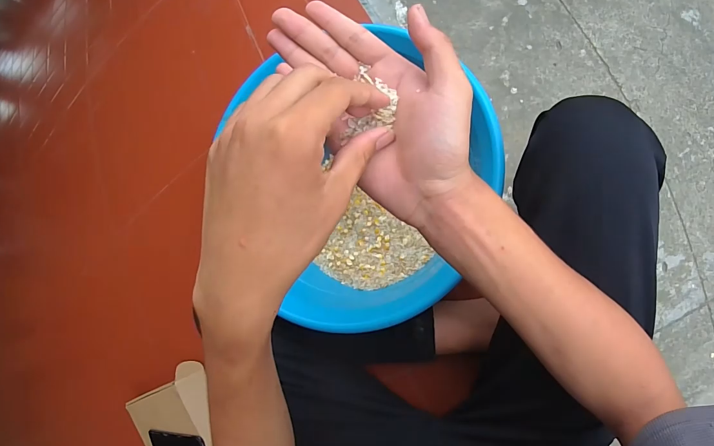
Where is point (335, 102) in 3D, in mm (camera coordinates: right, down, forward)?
(-13, -65, 209)

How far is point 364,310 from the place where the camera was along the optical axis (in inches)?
17.68

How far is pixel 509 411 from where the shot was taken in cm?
42.5

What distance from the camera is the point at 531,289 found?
0.251m

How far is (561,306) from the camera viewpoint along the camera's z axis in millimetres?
249

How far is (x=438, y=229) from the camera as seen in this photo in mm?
262

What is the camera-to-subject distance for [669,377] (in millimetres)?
229

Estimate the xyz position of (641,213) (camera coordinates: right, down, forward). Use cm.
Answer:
(23.0, -1.6, 26.4)

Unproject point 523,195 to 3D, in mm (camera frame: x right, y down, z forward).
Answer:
(151, -29, 343)

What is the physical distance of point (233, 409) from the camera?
0.831 feet

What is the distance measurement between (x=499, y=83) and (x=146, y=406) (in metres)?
1.086

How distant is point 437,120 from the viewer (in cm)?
22.9

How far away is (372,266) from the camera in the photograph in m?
0.547

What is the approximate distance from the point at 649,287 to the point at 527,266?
0.148 m
